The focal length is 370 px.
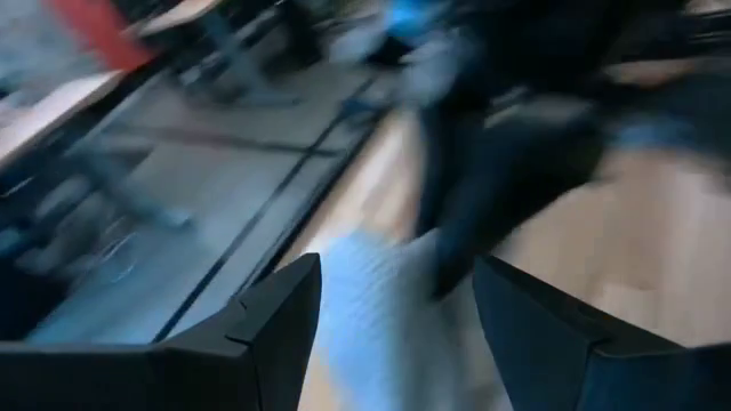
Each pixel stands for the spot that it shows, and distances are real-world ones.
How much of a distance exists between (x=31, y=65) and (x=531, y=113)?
339.9 cm

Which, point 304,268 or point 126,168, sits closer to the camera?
point 304,268

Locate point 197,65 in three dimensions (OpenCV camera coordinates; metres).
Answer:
(-1.519, -1.273, 3.265)

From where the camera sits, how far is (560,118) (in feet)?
0.419

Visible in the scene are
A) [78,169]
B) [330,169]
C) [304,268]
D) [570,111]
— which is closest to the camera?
[304,268]

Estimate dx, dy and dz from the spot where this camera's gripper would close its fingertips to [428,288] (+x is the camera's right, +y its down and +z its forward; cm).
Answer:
(1.7, 1.6, 5.3)

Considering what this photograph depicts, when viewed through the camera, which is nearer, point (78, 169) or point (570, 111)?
point (570, 111)

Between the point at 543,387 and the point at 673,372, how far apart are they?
30 millimetres

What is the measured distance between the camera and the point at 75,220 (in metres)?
2.634

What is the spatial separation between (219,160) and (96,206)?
0.954m

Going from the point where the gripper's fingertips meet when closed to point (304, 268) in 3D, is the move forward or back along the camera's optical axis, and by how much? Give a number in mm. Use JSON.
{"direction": "back", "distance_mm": 18}

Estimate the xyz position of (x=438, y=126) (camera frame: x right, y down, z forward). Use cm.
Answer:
(2.8, -3.4, 15.0)

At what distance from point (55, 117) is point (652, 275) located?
2158 mm

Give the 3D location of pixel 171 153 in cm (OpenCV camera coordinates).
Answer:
(-172.1, -48.5, 323.0)

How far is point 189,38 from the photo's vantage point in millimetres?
3144

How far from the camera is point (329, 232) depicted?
51.5 centimetres

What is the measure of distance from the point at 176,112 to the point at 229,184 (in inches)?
78.66

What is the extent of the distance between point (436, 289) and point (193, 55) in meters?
3.696

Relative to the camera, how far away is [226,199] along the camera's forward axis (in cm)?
239.1

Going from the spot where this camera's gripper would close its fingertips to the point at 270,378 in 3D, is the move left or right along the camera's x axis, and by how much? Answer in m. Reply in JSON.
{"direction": "left", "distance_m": 0.027}

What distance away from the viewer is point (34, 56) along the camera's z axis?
8.127ft

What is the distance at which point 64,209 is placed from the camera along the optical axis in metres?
2.529

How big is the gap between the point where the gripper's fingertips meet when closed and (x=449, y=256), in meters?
0.044

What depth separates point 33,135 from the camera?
1564 millimetres

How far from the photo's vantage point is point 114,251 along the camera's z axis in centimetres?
244.7

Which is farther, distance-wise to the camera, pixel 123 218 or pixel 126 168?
pixel 126 168

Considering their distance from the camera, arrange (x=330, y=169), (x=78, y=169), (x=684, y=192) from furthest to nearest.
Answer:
(x=78, y=169) > (x=330, y=169) > (x=684, y=192)
